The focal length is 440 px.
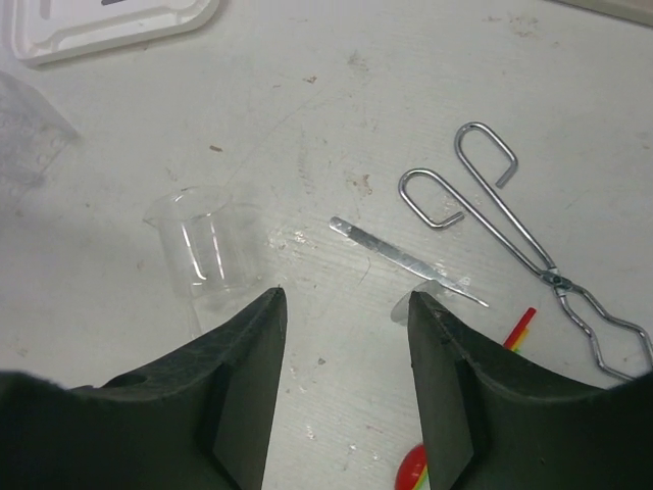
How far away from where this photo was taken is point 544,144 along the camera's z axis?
0.29 metres

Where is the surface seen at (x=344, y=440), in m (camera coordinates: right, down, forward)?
(0.012, 0.130, 0.294)

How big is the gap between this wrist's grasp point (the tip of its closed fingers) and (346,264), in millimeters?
164

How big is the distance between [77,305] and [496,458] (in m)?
0.39

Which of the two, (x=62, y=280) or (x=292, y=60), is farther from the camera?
(x=62, y=280)

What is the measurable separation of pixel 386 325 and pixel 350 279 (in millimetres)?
40

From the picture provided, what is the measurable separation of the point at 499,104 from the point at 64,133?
0.37m

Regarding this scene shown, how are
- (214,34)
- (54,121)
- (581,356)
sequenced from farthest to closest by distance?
(54,121), (214,34), (581,356)

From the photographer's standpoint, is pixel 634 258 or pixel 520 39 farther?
pixel 520 39

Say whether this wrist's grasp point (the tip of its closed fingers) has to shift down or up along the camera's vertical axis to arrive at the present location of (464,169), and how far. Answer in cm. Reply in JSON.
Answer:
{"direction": "up", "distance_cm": 7.0}

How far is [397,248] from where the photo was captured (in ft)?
1.00

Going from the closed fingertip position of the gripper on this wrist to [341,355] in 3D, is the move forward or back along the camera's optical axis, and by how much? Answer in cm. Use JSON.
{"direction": "forward", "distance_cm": 15.4}

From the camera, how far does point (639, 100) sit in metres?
0.28

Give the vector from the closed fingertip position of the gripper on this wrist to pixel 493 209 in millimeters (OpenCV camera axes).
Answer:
(105, -42, 141)

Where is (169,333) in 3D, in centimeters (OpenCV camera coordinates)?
(-11.8, 6.7, 34.3)

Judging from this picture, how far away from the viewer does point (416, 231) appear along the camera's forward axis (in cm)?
30.3

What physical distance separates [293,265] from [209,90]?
16.6cm

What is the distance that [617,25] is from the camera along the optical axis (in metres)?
0.29

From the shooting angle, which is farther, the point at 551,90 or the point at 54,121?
the point at 54,121

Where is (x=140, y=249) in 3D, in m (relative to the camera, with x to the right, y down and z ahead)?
(-0.148, 0.004, 0.363)

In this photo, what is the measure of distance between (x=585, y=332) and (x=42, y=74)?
50.1 cm

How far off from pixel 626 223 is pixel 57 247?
0.43m

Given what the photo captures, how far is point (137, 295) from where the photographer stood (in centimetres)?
35.7

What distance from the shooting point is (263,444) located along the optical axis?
0.11 m

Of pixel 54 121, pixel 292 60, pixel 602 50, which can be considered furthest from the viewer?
pixel 54 121

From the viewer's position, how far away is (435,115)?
1.023 ft

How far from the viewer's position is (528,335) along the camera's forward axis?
0.892ft
